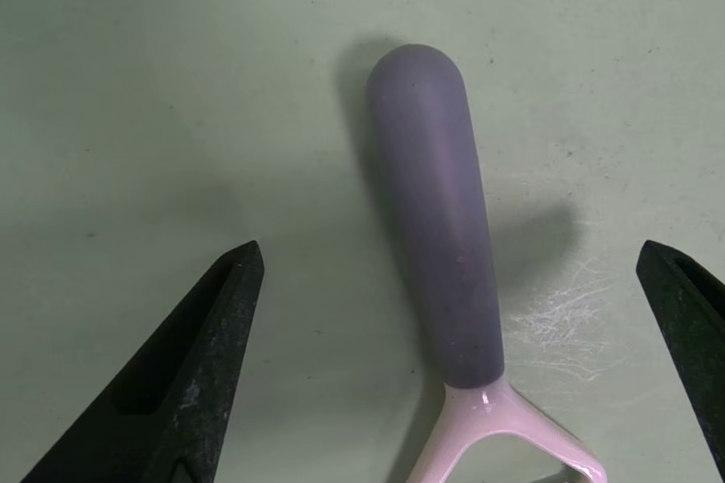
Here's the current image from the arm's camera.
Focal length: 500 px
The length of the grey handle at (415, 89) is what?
8.6 centimetres
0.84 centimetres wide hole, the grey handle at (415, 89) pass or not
no
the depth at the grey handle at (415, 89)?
11.0 centimetres
